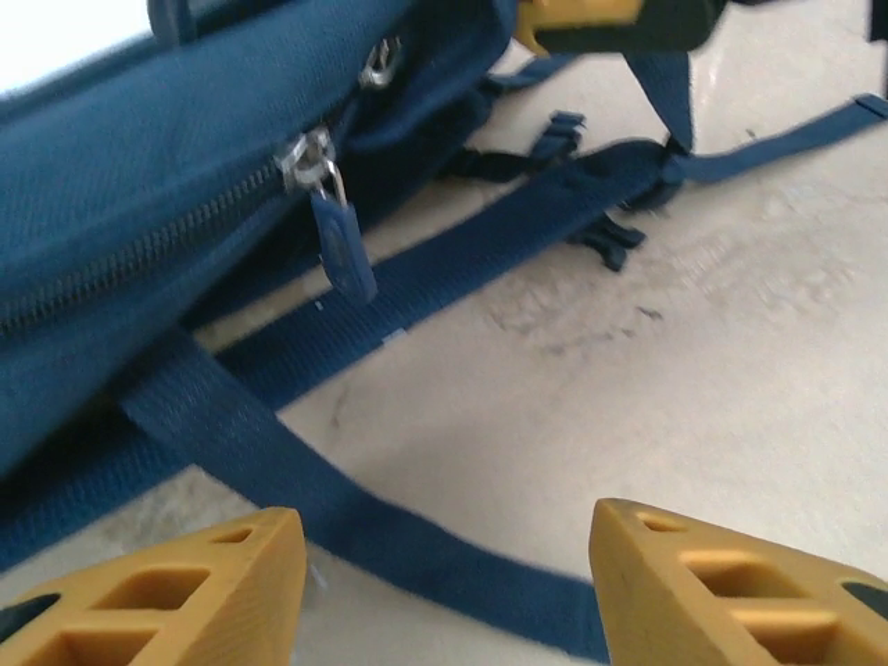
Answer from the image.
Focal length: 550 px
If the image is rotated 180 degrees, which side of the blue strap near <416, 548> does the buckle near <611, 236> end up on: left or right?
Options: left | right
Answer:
left
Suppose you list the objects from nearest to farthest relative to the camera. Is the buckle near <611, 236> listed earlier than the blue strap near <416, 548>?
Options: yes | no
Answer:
no
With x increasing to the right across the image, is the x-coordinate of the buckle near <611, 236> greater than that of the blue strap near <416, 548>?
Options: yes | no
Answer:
yes
